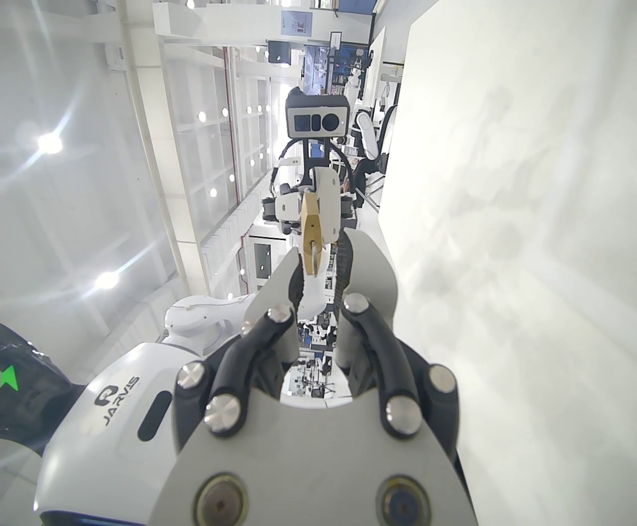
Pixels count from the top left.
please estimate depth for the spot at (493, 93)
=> 29.0cm
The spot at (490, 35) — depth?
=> 29.0cm
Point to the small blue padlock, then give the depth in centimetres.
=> can't see any small blue padlock
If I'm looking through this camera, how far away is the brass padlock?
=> 15.3cm
